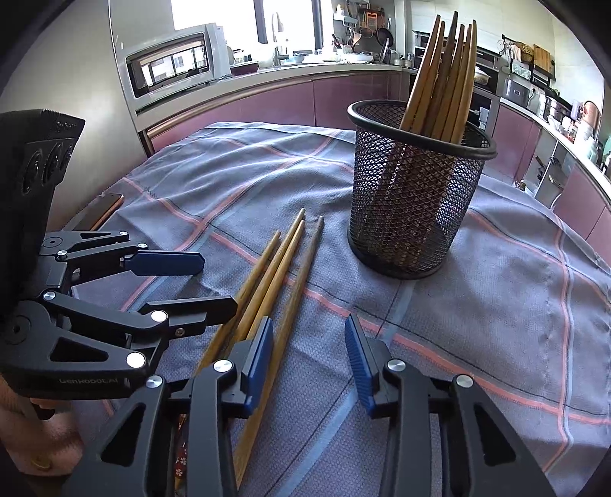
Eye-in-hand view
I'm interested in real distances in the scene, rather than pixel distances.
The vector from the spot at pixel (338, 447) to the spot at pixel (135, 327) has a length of 10.9 centimetres.
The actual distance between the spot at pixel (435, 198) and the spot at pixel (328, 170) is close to 15.4 centimetres.
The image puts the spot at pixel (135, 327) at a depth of 7.5 centimetres.
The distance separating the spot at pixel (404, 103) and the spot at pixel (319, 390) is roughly 19.2 centimetres.
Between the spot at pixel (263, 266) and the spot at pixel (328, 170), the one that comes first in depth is the spot at pixel (263, 266).
